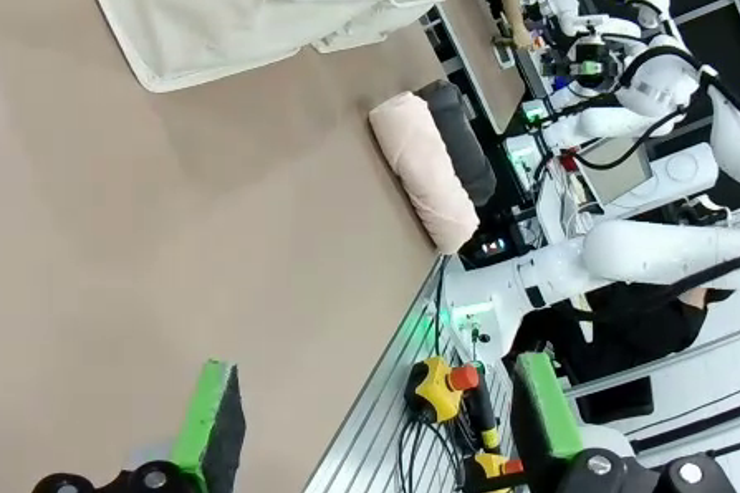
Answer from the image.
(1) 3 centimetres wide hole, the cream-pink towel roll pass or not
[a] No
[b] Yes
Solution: [a]
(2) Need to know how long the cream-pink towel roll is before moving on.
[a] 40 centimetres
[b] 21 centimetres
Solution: [b]
